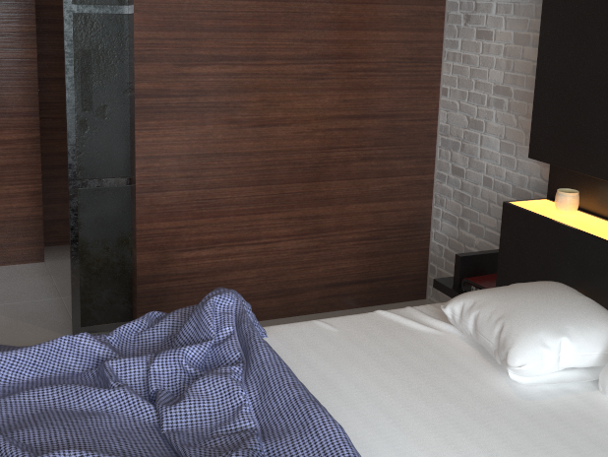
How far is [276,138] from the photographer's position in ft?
13.0

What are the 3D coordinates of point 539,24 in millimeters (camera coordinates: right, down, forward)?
(969, -839, 3530)

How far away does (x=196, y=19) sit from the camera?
12.0 feet

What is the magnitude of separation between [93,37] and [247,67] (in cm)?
67

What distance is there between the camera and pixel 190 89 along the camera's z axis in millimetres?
3731

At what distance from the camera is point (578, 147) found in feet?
10.2

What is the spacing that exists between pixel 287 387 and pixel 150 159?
1.87 metres

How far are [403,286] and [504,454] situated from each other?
2.28 meters

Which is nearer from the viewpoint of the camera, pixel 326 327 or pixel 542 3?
pixel 326 327

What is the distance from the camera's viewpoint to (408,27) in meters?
4.08

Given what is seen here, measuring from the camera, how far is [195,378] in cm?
230

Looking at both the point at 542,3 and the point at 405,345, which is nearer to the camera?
the point at 405,345

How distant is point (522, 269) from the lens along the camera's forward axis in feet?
10.8

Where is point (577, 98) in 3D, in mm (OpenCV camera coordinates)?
(984, -467, 3108)

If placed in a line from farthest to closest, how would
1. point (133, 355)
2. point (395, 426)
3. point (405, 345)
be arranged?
point (405, 345) → point (133, 355) → point (395, 426)

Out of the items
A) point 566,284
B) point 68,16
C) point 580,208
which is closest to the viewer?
point 566,284

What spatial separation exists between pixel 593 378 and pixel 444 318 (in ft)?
2.04

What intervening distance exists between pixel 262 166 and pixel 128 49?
0.79 meters

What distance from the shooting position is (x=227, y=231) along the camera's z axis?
3979 mm

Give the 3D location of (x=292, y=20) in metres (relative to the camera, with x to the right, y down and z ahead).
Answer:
(-0.05, -0.93, 3.84)

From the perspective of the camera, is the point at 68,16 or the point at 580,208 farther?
the point at 68,16

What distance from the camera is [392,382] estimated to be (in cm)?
257

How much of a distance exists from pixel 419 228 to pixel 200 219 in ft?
3.81
